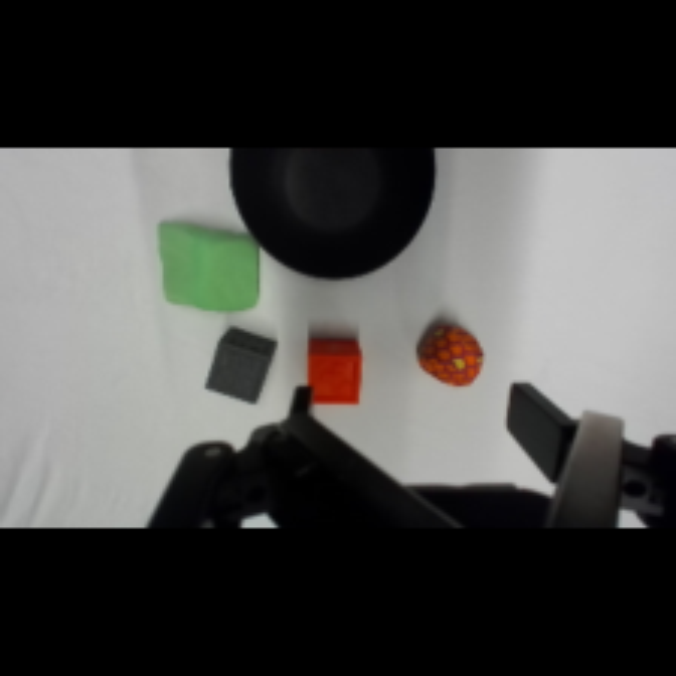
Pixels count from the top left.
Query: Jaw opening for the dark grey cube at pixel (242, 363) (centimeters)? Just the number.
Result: 5.4
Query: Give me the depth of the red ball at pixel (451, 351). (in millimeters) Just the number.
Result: 369
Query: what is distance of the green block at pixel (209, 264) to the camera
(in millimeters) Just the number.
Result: 347
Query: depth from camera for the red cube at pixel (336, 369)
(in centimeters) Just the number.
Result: 38.0
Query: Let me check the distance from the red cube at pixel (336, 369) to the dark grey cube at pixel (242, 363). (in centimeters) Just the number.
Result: 9.6
